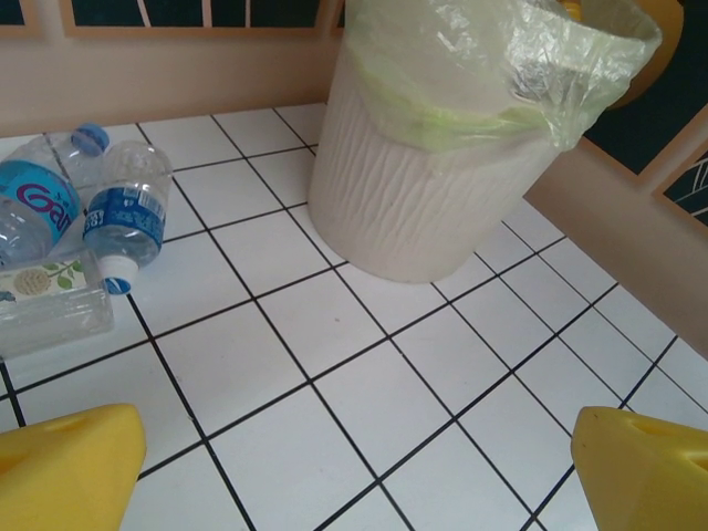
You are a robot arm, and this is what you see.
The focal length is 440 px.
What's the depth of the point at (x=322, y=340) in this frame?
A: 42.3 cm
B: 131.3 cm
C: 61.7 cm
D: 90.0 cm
A: 42.3 cm
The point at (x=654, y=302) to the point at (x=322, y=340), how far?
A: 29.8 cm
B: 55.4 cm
B: 55.4 cm
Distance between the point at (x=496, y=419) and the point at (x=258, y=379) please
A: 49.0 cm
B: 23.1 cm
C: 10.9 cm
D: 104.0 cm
B: 23.1 cm
